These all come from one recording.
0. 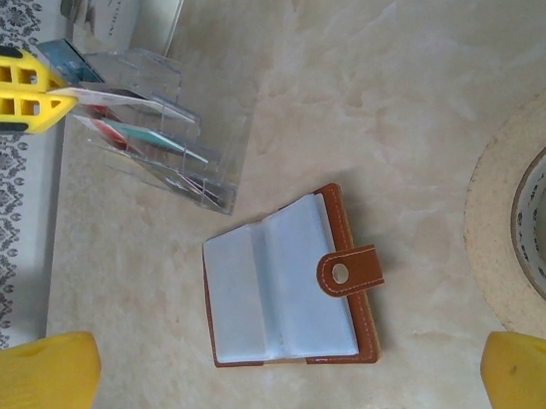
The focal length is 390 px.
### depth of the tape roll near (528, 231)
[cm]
15.7 centimetres

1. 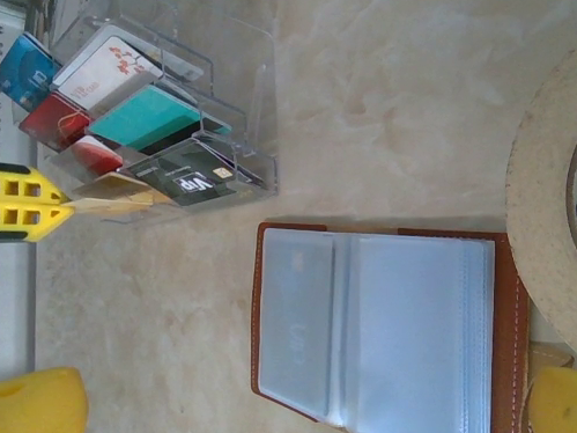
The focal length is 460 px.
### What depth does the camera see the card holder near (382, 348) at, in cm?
20.2 centimetres

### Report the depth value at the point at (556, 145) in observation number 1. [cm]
13.1 centimetres

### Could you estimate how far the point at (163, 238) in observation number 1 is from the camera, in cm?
37.6 centimetres

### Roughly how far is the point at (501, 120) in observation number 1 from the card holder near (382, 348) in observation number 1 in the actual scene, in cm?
11.0 centimetres

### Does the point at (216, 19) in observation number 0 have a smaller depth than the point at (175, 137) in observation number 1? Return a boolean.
False

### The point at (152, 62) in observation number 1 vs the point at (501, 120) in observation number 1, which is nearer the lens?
The point at (501, 120) in observation number 1

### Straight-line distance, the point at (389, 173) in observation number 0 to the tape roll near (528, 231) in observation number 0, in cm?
8.3 centimetres

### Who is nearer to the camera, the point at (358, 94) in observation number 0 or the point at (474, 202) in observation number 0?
The point at (474, 202) in observation number 0

